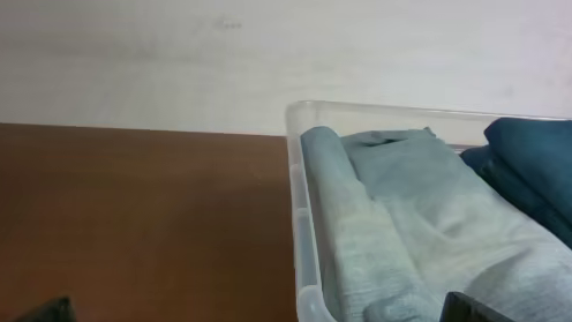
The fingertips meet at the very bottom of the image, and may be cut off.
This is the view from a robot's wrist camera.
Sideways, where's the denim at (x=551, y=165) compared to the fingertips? Right 214 mm.
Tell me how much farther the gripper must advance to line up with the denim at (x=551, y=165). Around 179 mm.
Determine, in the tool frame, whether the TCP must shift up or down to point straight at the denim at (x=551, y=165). Down.
